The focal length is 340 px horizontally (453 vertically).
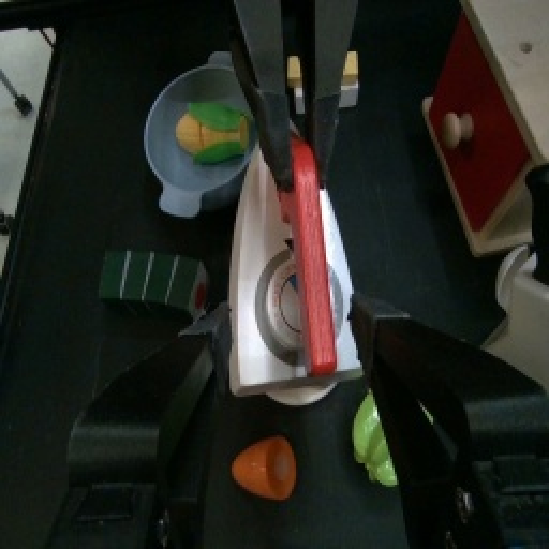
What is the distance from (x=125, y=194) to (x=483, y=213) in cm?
37.4

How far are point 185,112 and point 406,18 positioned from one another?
0.304 metres

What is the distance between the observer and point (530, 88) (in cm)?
24.1

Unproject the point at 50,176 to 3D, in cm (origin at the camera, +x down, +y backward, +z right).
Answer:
(-8.7, -40.4, -27.4)

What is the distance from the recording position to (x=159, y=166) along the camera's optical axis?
0.343m

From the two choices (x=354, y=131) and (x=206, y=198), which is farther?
(x=354, y=131)

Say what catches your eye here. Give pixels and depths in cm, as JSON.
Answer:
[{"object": "blue bowl", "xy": [176, 151], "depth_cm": 37.4}]

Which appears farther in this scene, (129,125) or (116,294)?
(129,125)

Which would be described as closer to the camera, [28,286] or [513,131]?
[513,131]

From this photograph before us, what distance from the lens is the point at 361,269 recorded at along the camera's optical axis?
0.334 meters

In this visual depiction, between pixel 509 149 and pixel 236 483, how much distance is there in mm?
299

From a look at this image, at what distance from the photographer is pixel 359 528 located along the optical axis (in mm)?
264

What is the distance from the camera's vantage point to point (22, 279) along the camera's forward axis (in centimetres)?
35.9

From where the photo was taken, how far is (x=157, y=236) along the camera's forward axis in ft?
1.198

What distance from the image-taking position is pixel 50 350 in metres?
0.330

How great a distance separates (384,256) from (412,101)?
0.160m

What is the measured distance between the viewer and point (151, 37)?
1.555ft

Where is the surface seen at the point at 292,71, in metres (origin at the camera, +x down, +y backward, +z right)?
(-0.171, -0.381, 0.019)
